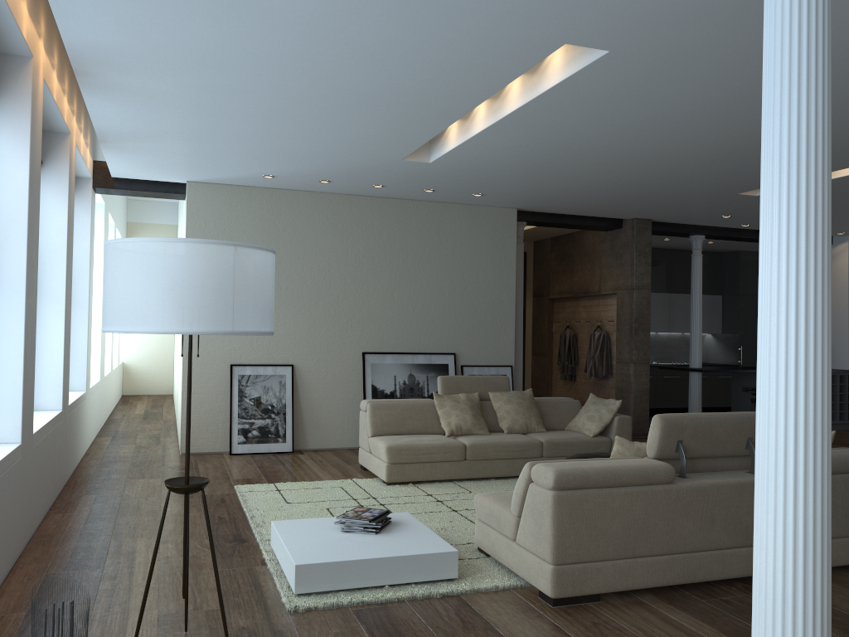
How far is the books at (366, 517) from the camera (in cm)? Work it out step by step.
Edges: (335, 519), (391, 519)
True span ≈ 33.9 cm
Apparent span = 391 - 335 = 56 px
Focal length ≈ 740 px
Depth = focal length × true span / apparent span = 740 × 33.9 / 56 = 448.0 cm
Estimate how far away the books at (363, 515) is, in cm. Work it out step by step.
Edges: (338, 515), (386, 516)
True span ≈ 29.4 cm
Apparent span = √((386 - 338)² + (516 - 515)²) = 48 px
Depth = focal length × true span / apparent span = 740 × 29.4 / 48 = 453.2 cm
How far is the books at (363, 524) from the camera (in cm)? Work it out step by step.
Edges: (334, 523), (391, 519)
True span ≈ 35.0 cm
Apparent span = √((391 - 334)² + (523 - 519)²) = 57 px
Depth = focal length × true span / apparent span = 740 × 35.0 / 57 = 454.4 cm
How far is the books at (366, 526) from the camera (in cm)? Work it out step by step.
Edges: (341, 528), (390, 522)
True span ≈ 30.5 cm
Apparent span = √((390 - 341)² + (528 - 522)²) = 49 px
Depth = focal length × true span / apparent span = 740 × 30.5 / 49 = 460.6 cm
